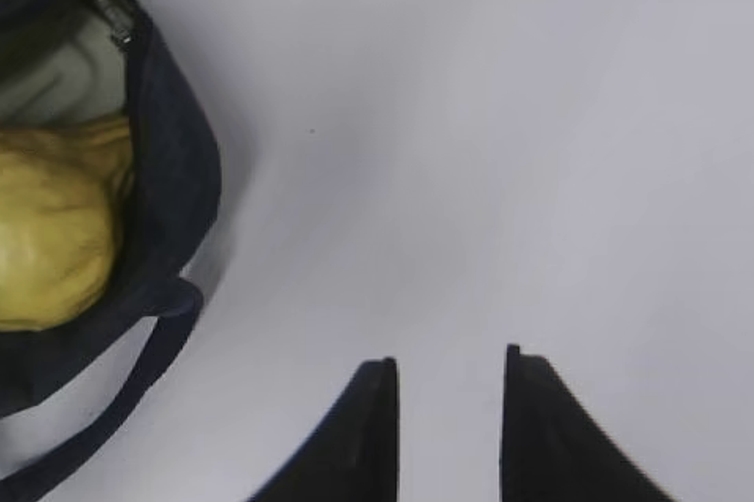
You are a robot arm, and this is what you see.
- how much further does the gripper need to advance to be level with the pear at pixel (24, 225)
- 13 centimetres
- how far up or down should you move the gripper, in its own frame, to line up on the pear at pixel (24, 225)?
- down by 2 centimetres
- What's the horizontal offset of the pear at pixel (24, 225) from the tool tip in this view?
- left by 13 centimetres
